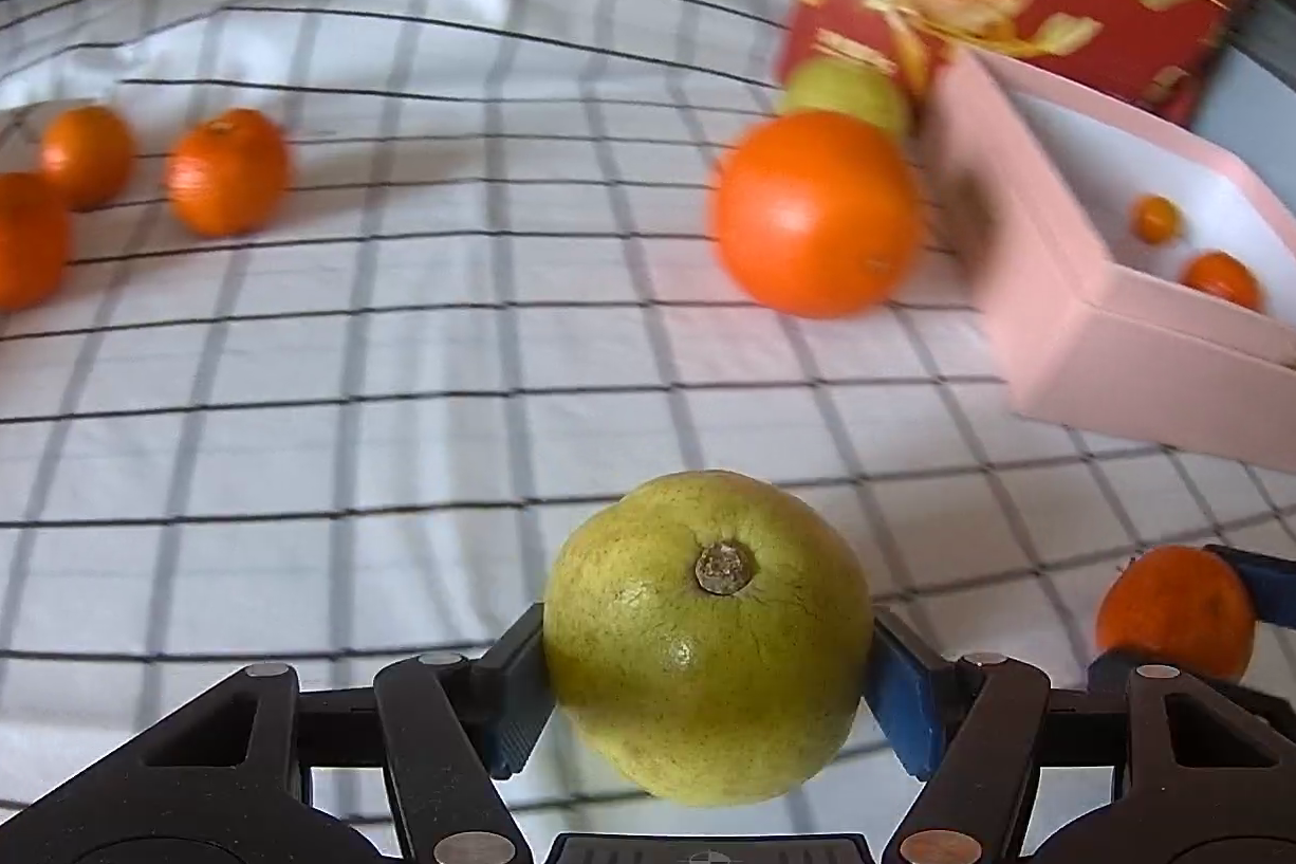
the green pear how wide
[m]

0.051

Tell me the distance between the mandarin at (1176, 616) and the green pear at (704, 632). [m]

0.113

